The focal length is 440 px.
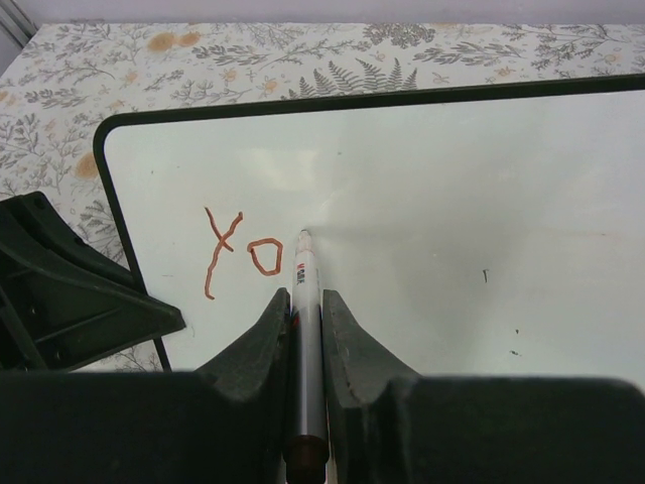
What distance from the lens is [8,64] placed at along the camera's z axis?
66.4 centimetres

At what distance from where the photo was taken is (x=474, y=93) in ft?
0.569

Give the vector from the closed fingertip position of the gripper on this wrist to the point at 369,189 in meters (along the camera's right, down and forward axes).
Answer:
(0.026, -0.044, 0.052)

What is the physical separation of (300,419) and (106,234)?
0.408 m

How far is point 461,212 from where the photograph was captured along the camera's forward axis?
7.71 inches

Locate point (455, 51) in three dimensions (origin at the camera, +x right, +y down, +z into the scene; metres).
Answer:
(0.140, -0.201, 0.465)

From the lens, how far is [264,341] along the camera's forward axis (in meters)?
0.097

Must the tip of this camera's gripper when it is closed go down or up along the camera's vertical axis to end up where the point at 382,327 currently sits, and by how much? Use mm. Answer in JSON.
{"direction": "down", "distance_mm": 26}

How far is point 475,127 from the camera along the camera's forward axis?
0.178 m

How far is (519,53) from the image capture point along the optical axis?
44.7 cm

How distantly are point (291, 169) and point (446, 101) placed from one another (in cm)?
7.4

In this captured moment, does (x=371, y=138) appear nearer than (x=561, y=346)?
Yes

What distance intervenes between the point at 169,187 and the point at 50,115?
44.1cm

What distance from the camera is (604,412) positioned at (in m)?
0.033

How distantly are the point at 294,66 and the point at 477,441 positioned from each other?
1.696 ft

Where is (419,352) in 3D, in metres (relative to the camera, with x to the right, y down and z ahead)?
(0.053, 0.060, 0.237)

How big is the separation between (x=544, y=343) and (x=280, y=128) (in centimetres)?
16.3

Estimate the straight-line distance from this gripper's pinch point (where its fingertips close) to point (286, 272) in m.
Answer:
0.083

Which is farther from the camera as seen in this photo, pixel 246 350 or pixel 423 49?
pixel 423 49

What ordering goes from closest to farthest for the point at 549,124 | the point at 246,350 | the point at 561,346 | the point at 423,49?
the point at 246,350, the point at 549,124, the point at 561,346, the point at 423,49

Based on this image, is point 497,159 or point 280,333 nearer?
point 280,333

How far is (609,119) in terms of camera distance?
0.163 meters

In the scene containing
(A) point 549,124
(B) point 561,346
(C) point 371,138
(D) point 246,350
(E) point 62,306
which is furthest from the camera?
(E) point 62,306

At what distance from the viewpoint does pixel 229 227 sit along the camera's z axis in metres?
0.223

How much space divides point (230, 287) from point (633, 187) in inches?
7.54

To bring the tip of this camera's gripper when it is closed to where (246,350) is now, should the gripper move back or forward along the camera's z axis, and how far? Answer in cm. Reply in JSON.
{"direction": "back", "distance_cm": 5.8}

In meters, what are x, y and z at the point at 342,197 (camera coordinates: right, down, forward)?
(0.009, -0.021, 0.206)
